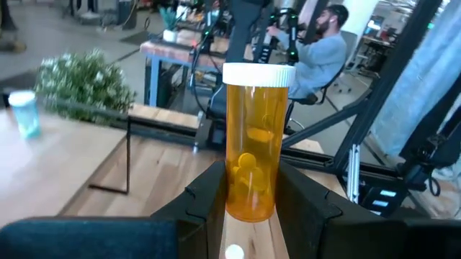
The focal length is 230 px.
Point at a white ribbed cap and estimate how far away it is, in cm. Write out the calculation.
Position in the image: (242, 74)
Endpoints: (222, 73), (294, 76)
Span in the image = √((294 - 222)² + (76 - 73)²) = 72 px
Actual span ≈ 2.7 cm
Depth = focal length × actual span / span in the image = 230 × 2.7 / 72 = 8.6 cm
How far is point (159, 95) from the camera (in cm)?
183.7
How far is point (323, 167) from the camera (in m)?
0.673
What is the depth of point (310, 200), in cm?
6.8
